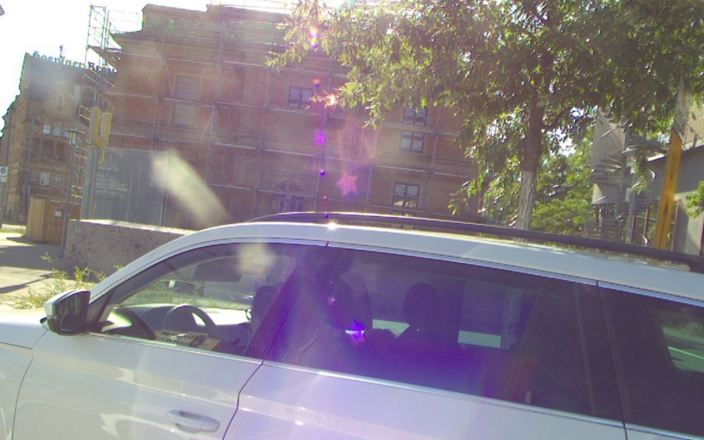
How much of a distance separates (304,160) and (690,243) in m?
18.3

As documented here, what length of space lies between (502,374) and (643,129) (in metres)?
2.23

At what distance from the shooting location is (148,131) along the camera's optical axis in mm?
33422

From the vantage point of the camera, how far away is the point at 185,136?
33.4 metres

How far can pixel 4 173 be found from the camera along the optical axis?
39.1 m

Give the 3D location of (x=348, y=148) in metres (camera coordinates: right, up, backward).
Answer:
(-0.23, 3.45, -31.90)

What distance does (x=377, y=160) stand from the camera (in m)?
33.6

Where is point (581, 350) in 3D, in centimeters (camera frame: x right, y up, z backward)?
(61, -33, -165)

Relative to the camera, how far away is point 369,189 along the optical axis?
3188cm

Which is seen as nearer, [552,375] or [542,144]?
[552,375]

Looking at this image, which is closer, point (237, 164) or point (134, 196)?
point (134, 196)

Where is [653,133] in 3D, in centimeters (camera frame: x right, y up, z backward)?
(207, 57, -444)

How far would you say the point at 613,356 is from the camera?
5.43 ft

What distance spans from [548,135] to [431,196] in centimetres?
2826

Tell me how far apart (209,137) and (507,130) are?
29949 mm

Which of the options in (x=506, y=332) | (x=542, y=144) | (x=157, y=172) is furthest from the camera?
(x=157, y=172)

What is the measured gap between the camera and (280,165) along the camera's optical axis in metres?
32.6

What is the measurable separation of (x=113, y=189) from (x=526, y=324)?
80.8 feet

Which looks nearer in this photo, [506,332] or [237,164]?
[506,332]

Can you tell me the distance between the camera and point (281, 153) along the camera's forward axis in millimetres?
31683

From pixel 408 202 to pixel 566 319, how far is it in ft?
122

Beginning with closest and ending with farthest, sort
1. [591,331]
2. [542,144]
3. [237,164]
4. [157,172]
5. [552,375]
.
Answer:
[591,331]
[552,375]
[542,144]
[157,172]
[237,164]

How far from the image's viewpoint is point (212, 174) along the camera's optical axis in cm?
3314
